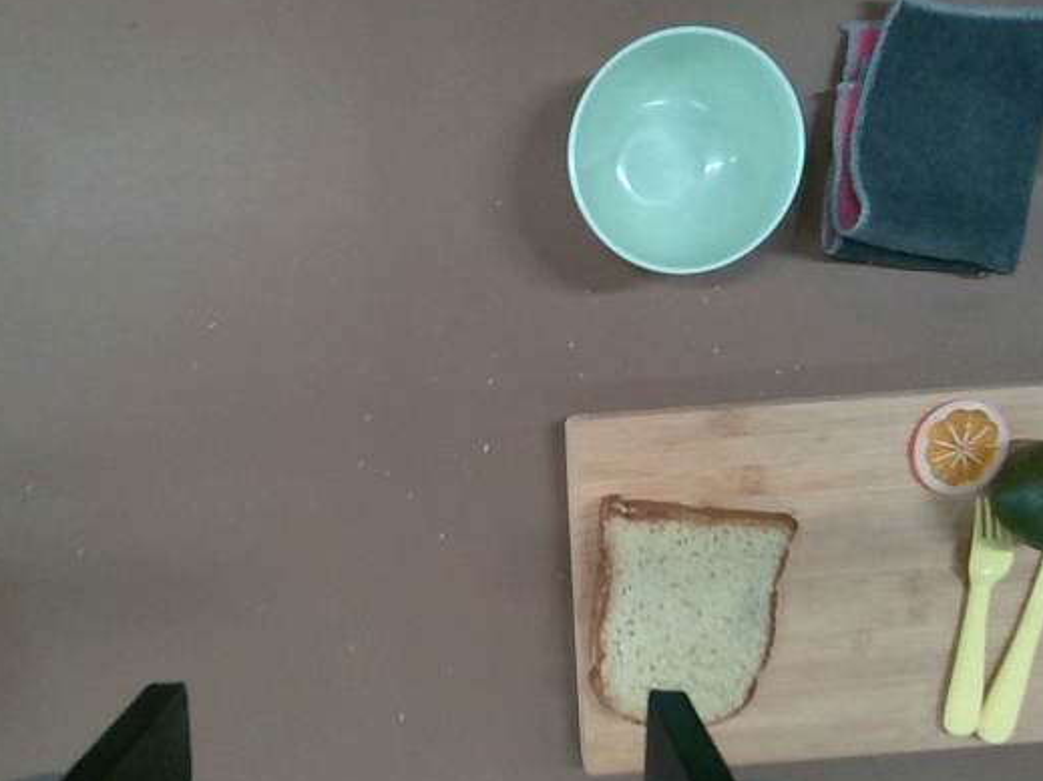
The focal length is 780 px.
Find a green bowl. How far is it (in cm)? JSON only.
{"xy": [686, 139], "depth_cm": 42.5}
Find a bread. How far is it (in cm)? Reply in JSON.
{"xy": [682, 617], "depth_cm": 46.8}
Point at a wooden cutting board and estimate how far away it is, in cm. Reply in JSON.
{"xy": [875, 577], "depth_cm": 48.1}
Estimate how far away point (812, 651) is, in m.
0.492
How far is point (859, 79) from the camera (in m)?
0.423
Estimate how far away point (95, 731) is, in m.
0.515
